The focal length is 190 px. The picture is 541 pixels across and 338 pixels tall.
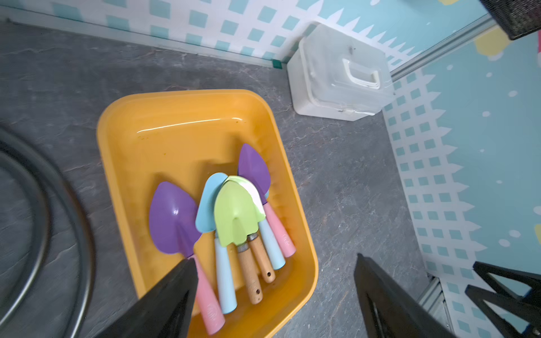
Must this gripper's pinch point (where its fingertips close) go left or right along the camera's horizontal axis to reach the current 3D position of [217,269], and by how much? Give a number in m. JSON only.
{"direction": "left", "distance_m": 0.088}

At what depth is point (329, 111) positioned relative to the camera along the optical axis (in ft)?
1.584

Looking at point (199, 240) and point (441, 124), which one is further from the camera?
point (441, 124)

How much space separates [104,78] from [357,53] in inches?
19.53

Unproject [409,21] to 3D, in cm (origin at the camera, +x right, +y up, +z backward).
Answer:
(35.1, 34.5, -48.6)

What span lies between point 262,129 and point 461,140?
2.215 ft

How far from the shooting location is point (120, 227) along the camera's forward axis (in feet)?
0.682

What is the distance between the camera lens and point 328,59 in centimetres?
39.3

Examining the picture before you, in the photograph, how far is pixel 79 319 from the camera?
0.219 m

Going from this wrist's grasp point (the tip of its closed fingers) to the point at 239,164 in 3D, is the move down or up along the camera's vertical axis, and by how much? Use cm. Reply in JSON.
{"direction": "up", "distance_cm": 4.9}

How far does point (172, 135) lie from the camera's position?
31.6 centimetres

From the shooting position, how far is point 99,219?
253 mm

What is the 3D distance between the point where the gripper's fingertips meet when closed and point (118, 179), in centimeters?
22.3

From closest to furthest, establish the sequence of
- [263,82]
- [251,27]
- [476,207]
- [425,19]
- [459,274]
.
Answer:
1. [251,27]
2. [263,82]
3. [425,19]
4. [476,207]
5. [459,274]

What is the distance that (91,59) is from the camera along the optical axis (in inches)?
11.07

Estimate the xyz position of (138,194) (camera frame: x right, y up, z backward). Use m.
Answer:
(-0.196, -0.041, -0.275)

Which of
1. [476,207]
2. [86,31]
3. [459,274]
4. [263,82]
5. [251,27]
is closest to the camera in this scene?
[86,31]

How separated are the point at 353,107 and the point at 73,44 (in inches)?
21.16

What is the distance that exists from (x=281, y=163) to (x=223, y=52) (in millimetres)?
275

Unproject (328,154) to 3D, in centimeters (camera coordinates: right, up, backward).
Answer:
(15.3, 2.6, -52.0)

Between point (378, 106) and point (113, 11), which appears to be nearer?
point (113, 11)

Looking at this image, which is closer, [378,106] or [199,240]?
[199,240]

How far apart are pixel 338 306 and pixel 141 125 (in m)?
0.525

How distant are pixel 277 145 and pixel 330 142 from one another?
9.36 inches

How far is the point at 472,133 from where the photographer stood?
0.588 meters

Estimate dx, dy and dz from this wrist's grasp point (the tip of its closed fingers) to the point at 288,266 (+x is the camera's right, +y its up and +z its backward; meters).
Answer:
(0.032, -0.140, -0.283)

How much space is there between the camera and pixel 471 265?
623mm
